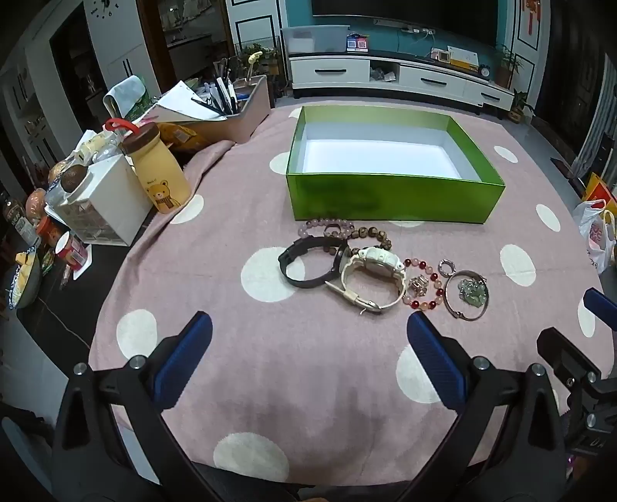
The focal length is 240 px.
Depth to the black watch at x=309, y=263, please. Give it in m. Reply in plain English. Along the camera's viewing axis, the black watch at x=309, y=263 is 0.263 m out.
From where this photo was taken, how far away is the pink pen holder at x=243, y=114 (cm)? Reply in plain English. Looking through the camera, the pink pen holder at x=243, y=114 is about 39.8 cm away.
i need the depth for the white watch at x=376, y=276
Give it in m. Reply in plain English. The estimated depth of the white watch at x=376, y=276 from the camera is 0.246 m.
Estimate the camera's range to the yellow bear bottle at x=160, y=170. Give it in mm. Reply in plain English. The camera is separated from the yellow bear bottle at x=160, y=170 by 286 mm.
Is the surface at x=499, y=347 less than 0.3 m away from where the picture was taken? Yes.
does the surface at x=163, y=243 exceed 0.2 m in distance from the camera Yes.
